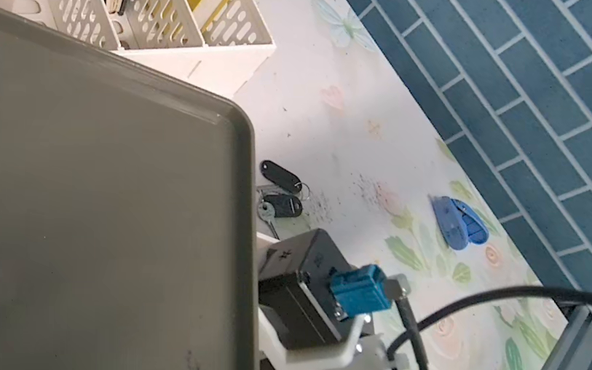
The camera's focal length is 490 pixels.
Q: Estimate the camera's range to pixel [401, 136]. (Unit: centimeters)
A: around 69.8 centimeters
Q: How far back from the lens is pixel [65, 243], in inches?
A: around 5.5 inches
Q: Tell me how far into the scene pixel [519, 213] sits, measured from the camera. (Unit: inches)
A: around 30.9 inches
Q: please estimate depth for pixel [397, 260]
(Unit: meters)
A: around 0.591 meters
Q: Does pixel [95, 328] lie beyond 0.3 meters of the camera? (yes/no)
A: no
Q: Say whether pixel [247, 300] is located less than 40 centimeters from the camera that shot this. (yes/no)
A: yes
